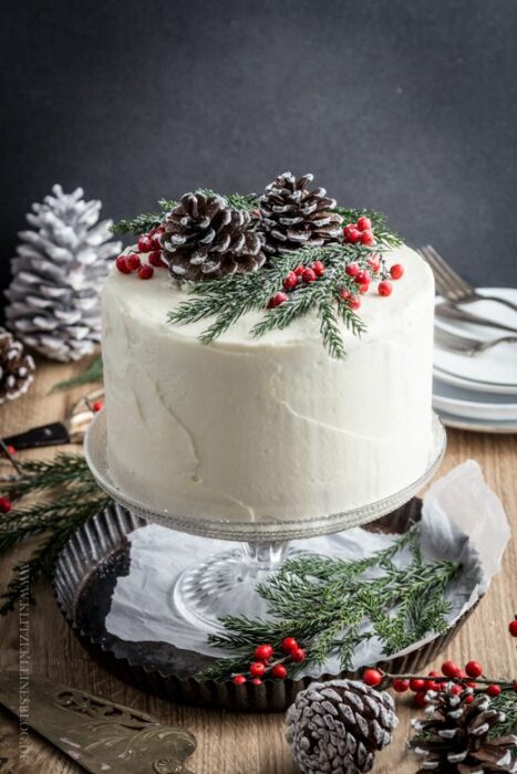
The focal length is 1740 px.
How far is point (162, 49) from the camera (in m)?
1.27
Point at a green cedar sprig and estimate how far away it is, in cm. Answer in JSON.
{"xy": [340, 607], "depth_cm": 92.5}
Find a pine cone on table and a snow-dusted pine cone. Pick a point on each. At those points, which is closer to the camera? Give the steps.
Pine cone on table: at (339, 727), depth ≈ 83.1 cm
Snow-dusted pine cone: at (61, 276), depth ≈ 126.4 cm
Depths: 83.1 < 126.4
Answer: pine cone on table
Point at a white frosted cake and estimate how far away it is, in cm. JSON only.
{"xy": [268, 403], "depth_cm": 84.7}
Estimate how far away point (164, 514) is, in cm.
88.3
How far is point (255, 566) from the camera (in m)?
0.99
